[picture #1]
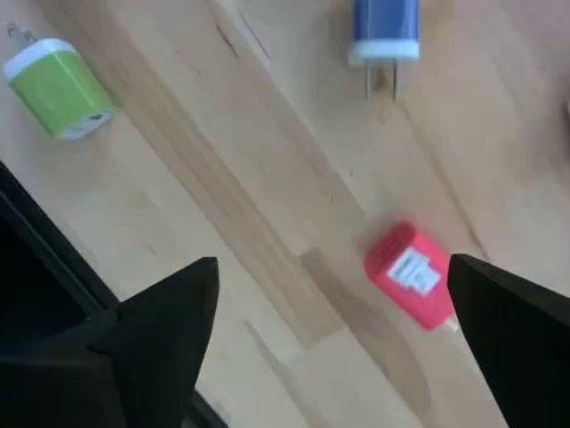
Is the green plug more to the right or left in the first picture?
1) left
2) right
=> 1
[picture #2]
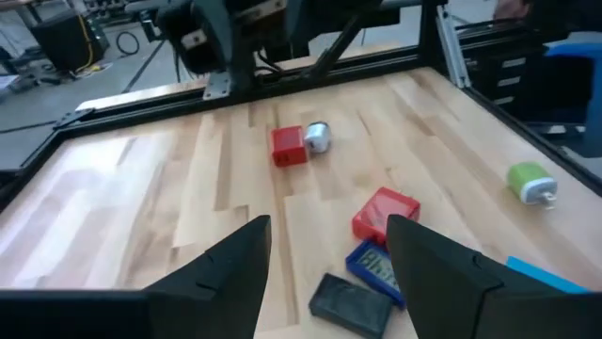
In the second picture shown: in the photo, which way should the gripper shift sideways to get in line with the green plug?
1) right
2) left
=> 1
